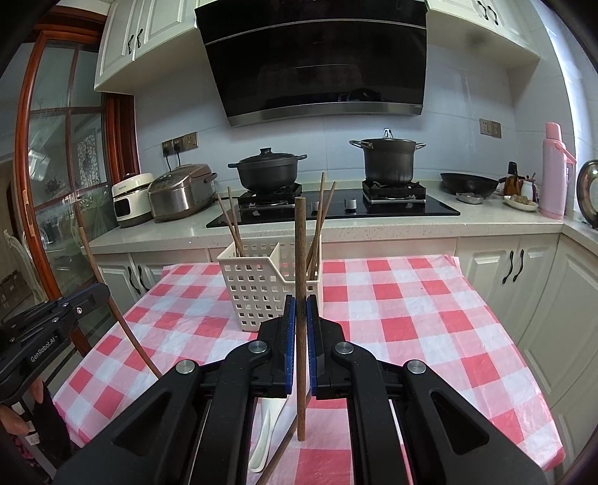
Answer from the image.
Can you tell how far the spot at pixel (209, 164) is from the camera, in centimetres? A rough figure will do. 113
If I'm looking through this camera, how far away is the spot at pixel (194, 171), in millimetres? 880
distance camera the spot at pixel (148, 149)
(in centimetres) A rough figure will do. 112
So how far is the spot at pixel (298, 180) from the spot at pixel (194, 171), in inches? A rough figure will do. 20
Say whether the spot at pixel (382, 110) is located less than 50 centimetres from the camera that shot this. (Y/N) N.
